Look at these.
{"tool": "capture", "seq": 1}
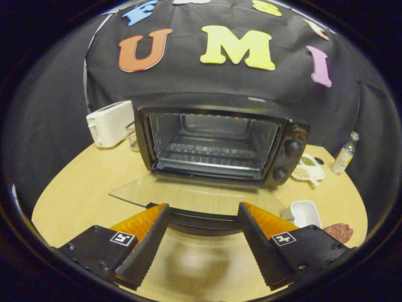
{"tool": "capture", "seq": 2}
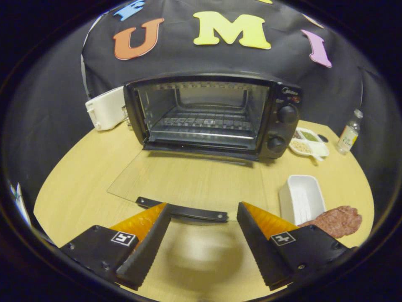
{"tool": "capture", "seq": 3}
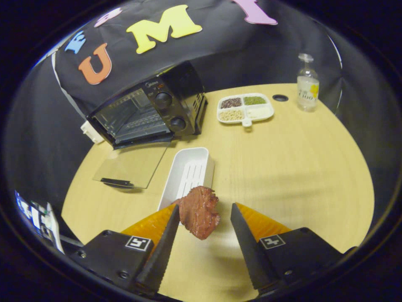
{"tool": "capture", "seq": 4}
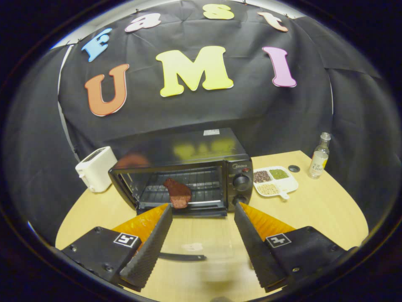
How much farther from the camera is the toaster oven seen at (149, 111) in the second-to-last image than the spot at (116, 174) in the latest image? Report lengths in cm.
23.9 centimetres
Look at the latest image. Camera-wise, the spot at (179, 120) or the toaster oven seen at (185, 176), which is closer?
the toaster oven seen at (185, 176)
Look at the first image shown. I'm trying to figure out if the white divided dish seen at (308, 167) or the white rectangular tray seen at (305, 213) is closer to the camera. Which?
the white rectangular tray
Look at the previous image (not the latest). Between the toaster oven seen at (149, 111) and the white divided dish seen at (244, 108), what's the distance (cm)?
37.8 centimetres
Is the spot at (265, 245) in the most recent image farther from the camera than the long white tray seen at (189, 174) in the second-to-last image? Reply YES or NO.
NO
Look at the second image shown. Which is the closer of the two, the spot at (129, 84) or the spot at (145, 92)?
the spot at (129, 84)
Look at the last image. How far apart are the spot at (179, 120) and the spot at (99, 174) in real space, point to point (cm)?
48.0 centimetres
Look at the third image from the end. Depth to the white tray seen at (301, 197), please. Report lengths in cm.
19.3 centimetres
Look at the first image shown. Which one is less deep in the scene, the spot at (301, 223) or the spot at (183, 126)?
the spot at (301, 223)
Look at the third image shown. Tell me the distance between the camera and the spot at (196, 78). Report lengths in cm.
40.8 centimetres
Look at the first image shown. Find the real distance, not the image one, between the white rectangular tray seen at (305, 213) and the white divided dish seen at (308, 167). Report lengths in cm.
20.9 centimetres
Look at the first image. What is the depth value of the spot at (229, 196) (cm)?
28.9 centimetres
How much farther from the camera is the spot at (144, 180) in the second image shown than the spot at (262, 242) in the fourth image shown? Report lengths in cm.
20.0 centimetres
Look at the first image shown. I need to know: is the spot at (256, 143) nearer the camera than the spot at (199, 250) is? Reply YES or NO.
NO
